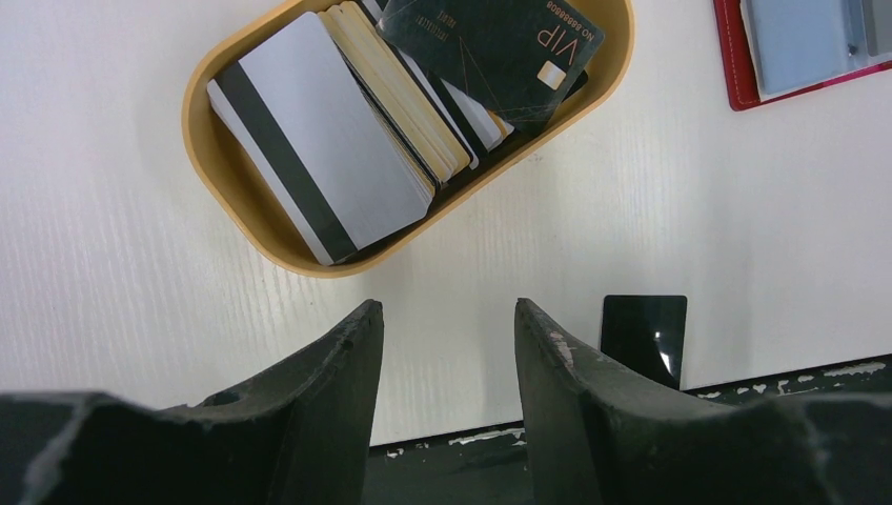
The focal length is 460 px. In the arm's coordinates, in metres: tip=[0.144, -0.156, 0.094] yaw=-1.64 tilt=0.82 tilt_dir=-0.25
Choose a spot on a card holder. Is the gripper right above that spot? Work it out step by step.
Card holder: pixel (745, 97)
Where the gripper would land: (416, 277)
Error right in the image: about 0.185 m
Error up in the image: about 0.096 m
Image right, in the arm's axes = (cos(yaw), sin(yaw)) = (cos(-1.64), sin(-1.64)) = (-0.069, -0.998)
Image up, in the arm's axes = (-sin(yaw), cos(yaw)) = (0.998, -0.069)
Move = error right * image right + error up * image up = 0.185 * (-0.069, -0.998) + 0.096 * (0.998, -0.069) = (0.083, -0.191) m
Goal = tip + move = (0.144, -0.156) + (0.083, -0.191) = (0.227, -0.347) m
Distance to move = sqrt(0.083^2 + (-0.191)^2) = 0.208 m
Lined up (within 0.02 m)? 0.208 >= 0.02, so no
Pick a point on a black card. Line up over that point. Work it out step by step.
Black card: pixel (512, 49)
Where the gripper would land: (416, 277)
Error right in the image: about 0.039 m
Error up in the image: about 0.102 m
Image right, in the arm's axes = (cos(yaw), sin(yaw)) = (cos(-1.64), sin(-1.64)) = (-0.069, -0.998)
Image up, in the arm's axes = (-sin(yaw), cos(yaw)) = (0.998, -0.069)
Move = error right * image right + error up * image up = 0.039 * (-0.069, -0.998) + 0.102 * (0.998, -0.069) = (0.099, -0.046) m
Goal = tip + move = (0.144, -0.156) + (0.099, -0.046) = (0.243, -0.202) m
Distance to move = sqrt(0.099^2 + (-0.046)^2) = 0.109 m
Lined up before the move (within 0.02 m)? 0.109 >= 0.02, so no
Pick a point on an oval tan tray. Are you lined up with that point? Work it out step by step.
Oval tan tray: pixel (224, 167)
Where the gripper would land: (416, 277)
Error right in the image: about -0.083 m
Error up in the image: about 0.051 m
Image right, in the arm's axes = (cos(yaw), sin(yaw)) = (cos(-1.64), sin(-1.64)) = (-0.069, -0.998)
Image up, in the arm's axes = (-sin(yaw), cos(yaw)) = (0.998, -0.069)
Move = error right * image right + error up * image up = -0.083 * (-0.069, -0.998) + 0.051 * (0.998, -0.069) = (0.057, 0.079) m
Goal = tip + move = (0.144, -0.156) + (0.057, 0.079) = (0.201, -0.077) m
Distance to move = sqrt(0.057^2 + 0.079^2) = 0.097 m
Lined up (within 0.02 m)? 0.097 >= 0.02, so no
